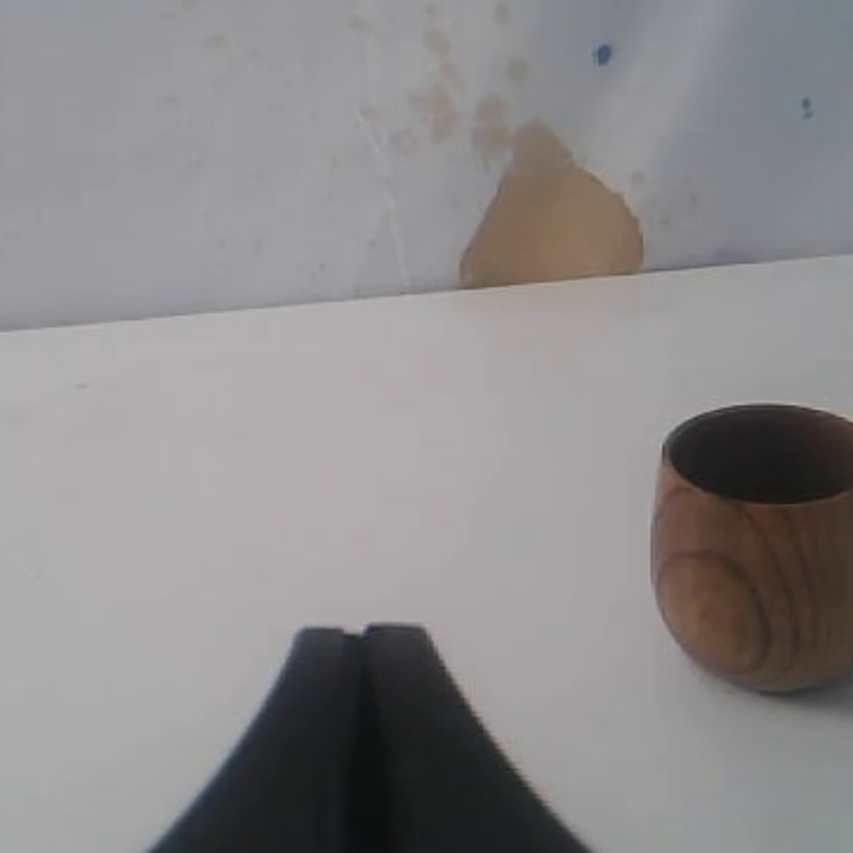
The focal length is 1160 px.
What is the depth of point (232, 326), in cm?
71.8
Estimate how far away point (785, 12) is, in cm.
60.1
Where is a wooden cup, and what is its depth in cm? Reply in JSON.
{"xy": [769, 547], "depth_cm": 34.9}
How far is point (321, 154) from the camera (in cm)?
67.8
